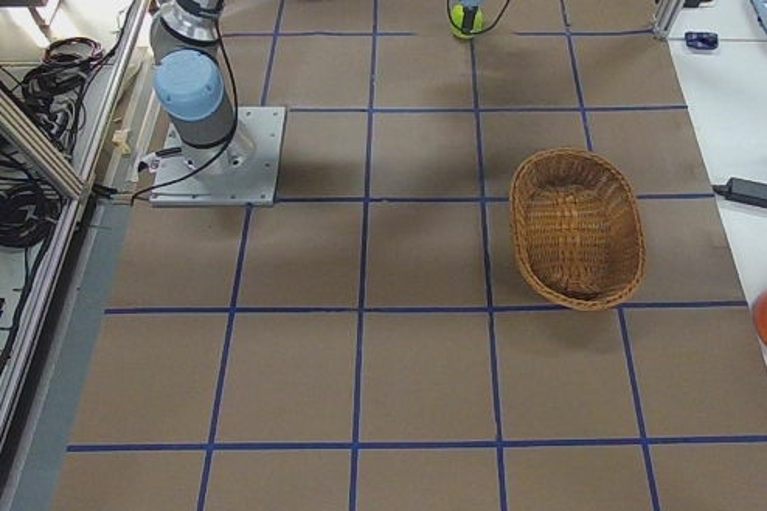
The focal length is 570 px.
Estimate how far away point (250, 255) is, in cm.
112.1
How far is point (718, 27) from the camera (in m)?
1.54
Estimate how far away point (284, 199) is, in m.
1.19
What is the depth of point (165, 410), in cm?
97.7
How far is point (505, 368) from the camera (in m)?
1.01
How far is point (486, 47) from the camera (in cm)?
139.8
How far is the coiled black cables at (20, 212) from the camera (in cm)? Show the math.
Opposite edges: (5, 244), (36, 181)
True size ≈ 22.4 cm
Size in the image = sqrt((36 - 5)^2 + (244 - 181)^2) = 70 px
Distance from the camera = focal length * true size / size in the image = 570 * 22.4 / 70 = 182.4 cm
